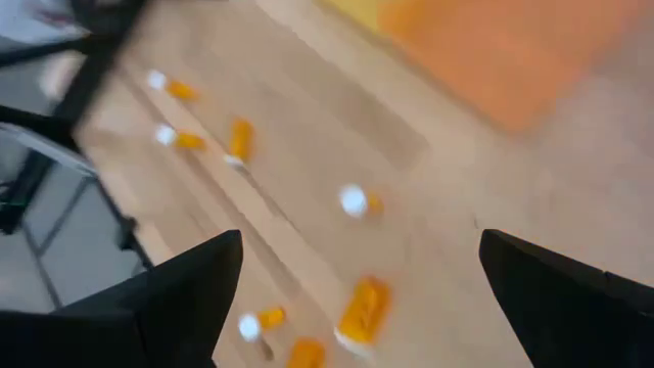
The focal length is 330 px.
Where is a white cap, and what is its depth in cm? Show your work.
Position in the image: (248, 322)
Edge pixels: (250, 314), (250, 341)
Apparent span = 341 - 314 = 27 px
Actual span: about 3.0 cm
Depth = focal length * actual span / apparent span = 330 * 3.0 / 27 = 36.7 cm
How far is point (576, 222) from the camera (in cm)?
30.2
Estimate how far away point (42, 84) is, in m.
0.71
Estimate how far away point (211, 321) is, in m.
0.09
